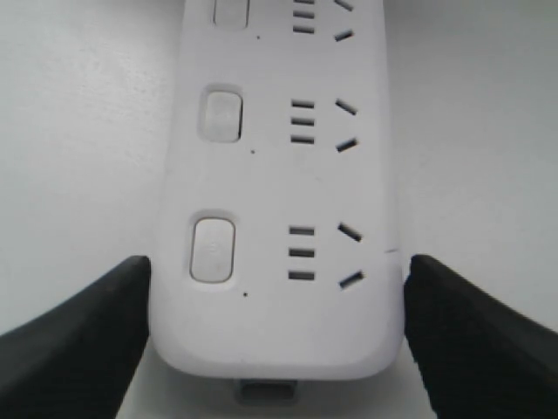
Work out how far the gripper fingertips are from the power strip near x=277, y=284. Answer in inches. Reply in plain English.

roughly 0.4 in

